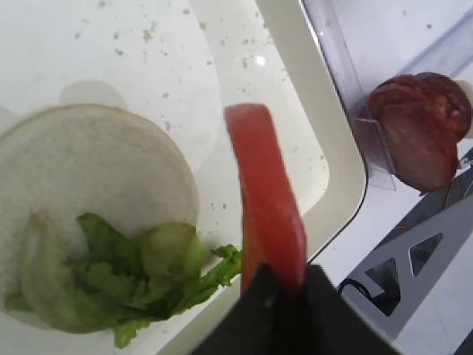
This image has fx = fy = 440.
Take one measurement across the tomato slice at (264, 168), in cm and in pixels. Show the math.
Actual size ≈ 4.6 cm
Opposite edges: (258, 104), (274, 271)
Apparent size = sqrt((274 - 258)^2 + (271 - 104)^2) = 168 px
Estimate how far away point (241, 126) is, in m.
0.115
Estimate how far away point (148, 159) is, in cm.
19.4
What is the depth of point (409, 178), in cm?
26.2
